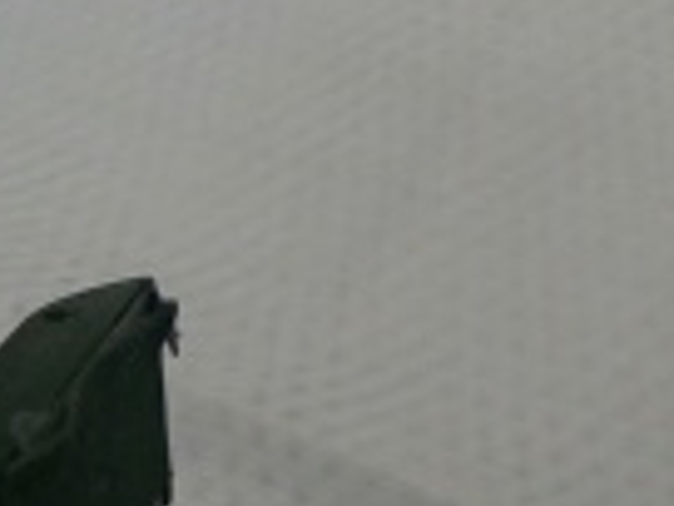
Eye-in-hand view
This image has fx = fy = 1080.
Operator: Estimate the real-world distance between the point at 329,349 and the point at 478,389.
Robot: ~29 millimetres
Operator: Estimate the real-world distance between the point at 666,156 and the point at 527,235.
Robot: ~36 millimetres
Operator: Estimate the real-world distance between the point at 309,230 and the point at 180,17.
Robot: ~68 millimetres
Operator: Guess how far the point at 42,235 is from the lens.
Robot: ~226 millimetres
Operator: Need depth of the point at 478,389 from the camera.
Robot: ~199 millimetres
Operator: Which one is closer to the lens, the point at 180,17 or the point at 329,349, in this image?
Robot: The point at 329,349
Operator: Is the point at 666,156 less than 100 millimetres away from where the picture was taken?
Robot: No
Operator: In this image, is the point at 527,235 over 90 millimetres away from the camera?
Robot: Yes
